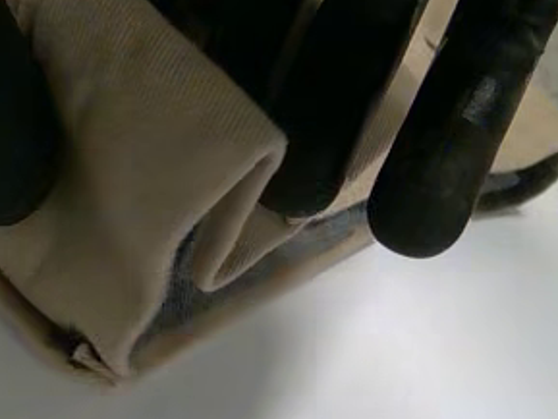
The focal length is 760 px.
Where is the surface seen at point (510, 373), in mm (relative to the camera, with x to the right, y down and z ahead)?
(73, 52, 249)

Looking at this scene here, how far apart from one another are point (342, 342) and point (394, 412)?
0.021 m

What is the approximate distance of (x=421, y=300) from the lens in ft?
0.787

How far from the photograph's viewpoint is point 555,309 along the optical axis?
32.3 centimetres

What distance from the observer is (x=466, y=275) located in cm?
28.0

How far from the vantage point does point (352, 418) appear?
172 millimetres

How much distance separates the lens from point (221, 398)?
0.481 feet

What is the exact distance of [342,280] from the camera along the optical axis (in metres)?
0.210

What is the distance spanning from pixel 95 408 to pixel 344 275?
103mm

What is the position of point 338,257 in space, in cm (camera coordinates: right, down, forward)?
(1.6, 1.4, 21.6)

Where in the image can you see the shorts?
[136, 165]

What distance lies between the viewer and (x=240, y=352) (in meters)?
0.160

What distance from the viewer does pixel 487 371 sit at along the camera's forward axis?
23.9 centimetres
